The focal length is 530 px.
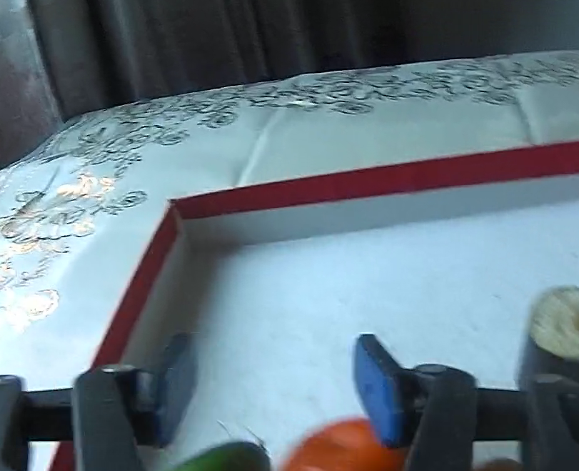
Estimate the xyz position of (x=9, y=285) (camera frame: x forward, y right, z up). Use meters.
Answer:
(0.319, -0.185, -0.034)

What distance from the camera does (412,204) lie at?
10.83 inches

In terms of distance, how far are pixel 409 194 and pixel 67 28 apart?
0.513 metres

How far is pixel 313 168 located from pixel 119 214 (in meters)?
0.140

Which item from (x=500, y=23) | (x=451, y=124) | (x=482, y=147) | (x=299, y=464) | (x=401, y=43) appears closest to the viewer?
(x=299, y=464)

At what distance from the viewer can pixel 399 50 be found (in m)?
1.204

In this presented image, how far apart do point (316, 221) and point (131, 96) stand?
466 mm

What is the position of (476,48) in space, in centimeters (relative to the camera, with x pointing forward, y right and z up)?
(109.8, 42.3, 41.7)

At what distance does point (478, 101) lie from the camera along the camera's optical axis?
1.291 feet

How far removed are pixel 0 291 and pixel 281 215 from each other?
19.5 centimetres

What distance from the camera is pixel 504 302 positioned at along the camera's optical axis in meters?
0.222

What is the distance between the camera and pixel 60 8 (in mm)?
568

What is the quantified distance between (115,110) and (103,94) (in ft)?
0.299

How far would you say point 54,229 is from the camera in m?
0.372

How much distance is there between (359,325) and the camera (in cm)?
23.1

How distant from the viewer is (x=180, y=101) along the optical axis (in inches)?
21.64

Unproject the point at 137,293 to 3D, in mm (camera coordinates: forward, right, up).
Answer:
(236, -69, -27)

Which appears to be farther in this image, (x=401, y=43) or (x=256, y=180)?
(x=401, y=43)

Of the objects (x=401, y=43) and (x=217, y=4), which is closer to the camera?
(x=217, y=4)

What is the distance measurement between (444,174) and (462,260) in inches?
1.85

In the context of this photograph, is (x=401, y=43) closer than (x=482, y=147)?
No

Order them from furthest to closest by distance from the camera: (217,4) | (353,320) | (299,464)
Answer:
(217,4)
(353,320)
(299,464)

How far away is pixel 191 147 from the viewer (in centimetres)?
42.3
